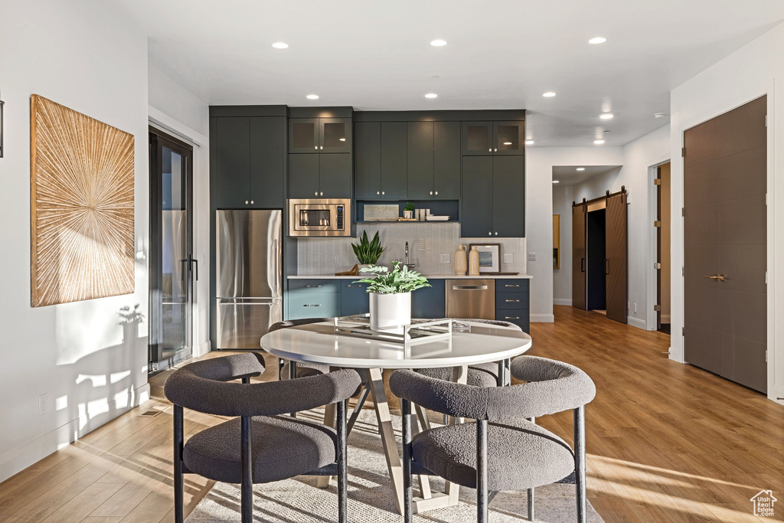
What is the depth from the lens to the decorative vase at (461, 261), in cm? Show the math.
Edges: (460, 244), (461, 275)
Real span across the line of sight ≈ 36.5 cm
Apparent span = sqrt((461 - 460)^2 + (275 - 244)^2) = 31 px
Focal length ≈ 520 px
Depth = focal length * real span / apparent span = 520 * 36.5 / 31 = 612.3 cm
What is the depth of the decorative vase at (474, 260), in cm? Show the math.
Edges: (473, 245), (474, 275)
Real span across the line of sight ≈ 35.0 cm
Apparent span = sqrt((474 - 473)^2 + (275 - 245)^2) = 30 px
Depth = focal length * real span / apparent span = 520 * 35.0 / 30 = 606.7 cm
